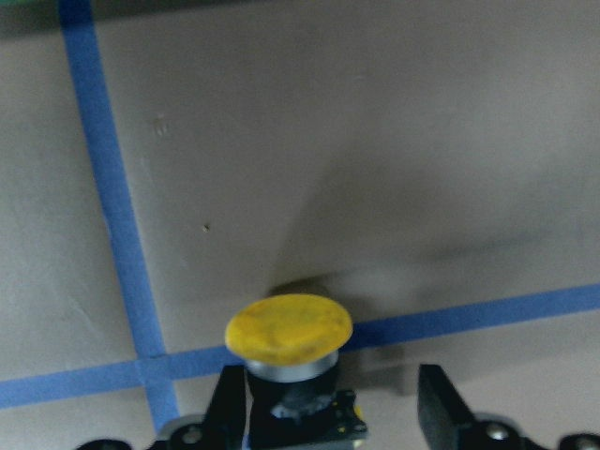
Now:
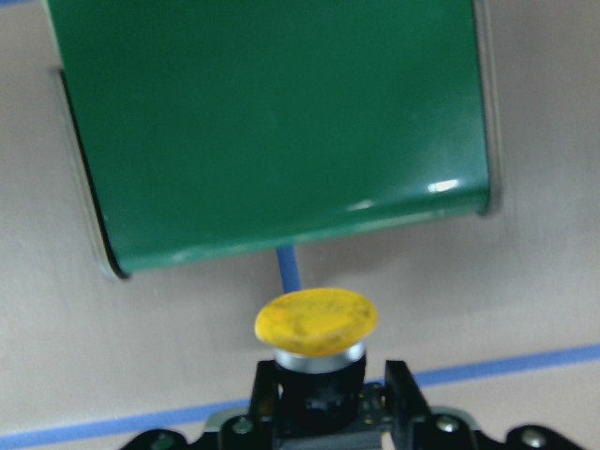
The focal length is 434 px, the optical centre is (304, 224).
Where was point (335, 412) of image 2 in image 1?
moved
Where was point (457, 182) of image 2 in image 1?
out of view
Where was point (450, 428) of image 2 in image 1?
on the gripper
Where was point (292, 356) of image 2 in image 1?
moved
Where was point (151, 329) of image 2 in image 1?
out of view
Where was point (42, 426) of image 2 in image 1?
out of view
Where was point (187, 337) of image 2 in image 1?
out of view
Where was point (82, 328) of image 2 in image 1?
out of view
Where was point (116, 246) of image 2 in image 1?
out of view
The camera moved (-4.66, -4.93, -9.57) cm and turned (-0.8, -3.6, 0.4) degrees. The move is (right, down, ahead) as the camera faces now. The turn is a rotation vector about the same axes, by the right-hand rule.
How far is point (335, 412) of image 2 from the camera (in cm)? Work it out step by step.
Match in image 1: it moved, so can't triangulate
Depth by eye ≈ 13.8 cm
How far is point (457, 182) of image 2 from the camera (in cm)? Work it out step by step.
Match in image 1: out of view, so can't triangulate
Depth by eye ≈ 16.4 cm
